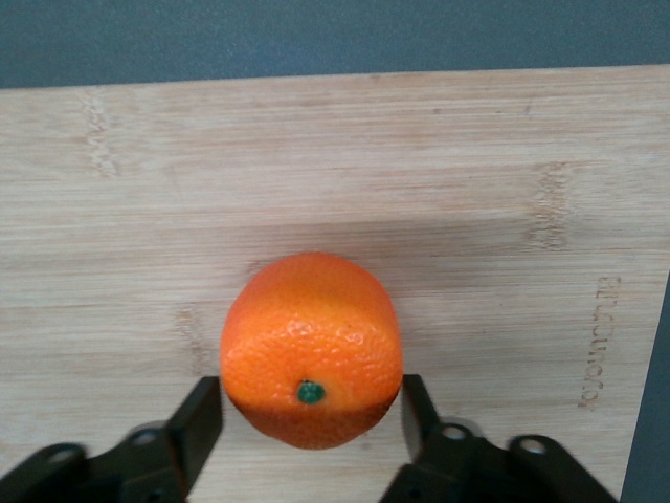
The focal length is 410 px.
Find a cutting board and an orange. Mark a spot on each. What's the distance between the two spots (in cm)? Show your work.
Cutting board: at (500, 196), depth ≈ 16.6 cm
Orange: at (312, 351), depth ≈ 12.5 cm
Gap across the image ≈ 9.2 cm
Depth gap = 16.6 − 12.5 = 4.1 cm
Distance = √(gap across the image² + depth gap²) = √(9.2² + 4.1²) = 10.1 cm
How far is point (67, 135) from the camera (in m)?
0.162
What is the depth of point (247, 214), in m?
0.170
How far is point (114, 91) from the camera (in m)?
0.158
